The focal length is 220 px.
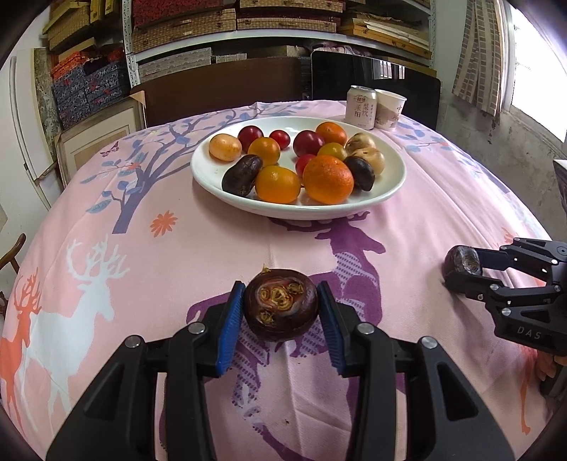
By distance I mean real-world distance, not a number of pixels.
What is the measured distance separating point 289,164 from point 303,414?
25.8 centimetres

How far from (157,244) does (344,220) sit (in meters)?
0.18

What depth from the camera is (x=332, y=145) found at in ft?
0.74

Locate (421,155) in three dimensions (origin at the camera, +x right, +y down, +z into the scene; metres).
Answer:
(0.247, -0.137, 0.307)

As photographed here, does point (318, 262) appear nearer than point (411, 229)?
Yes

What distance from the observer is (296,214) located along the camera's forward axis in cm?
16.1

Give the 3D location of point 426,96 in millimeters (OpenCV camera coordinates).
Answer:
(963, -907, 979)

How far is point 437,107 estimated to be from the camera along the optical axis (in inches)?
40.38

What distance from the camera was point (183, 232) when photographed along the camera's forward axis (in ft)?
0.63

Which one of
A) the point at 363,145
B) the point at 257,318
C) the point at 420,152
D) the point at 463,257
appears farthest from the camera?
the point at 420,152

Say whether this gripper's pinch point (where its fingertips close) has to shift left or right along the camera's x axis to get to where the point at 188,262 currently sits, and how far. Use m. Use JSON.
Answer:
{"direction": "left", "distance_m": 0.075}

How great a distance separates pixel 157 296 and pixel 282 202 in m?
0.13

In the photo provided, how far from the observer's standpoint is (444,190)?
9.48 inches

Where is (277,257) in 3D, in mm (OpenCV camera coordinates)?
(-2, 18, 171)

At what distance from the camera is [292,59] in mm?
853

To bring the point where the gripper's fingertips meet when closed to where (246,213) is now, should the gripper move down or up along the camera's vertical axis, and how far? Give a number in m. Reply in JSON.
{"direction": "up", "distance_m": 0.055}

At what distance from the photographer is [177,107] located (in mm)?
869

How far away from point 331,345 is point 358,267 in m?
0.09

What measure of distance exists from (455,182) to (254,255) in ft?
1.04

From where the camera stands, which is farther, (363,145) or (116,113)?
(116,113)

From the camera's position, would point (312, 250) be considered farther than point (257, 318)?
Yes

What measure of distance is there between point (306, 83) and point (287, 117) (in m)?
0.87

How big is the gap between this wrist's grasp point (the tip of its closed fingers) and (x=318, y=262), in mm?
49

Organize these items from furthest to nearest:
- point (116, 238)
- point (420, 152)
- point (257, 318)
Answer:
1. point (420, 152)
2. point (116, 238)
3. point (257, 318)

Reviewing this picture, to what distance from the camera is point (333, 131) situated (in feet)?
0.88

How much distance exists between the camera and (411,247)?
0.17 meters

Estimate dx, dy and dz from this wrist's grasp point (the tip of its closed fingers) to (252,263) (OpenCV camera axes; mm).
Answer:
(-21, -12, 37)
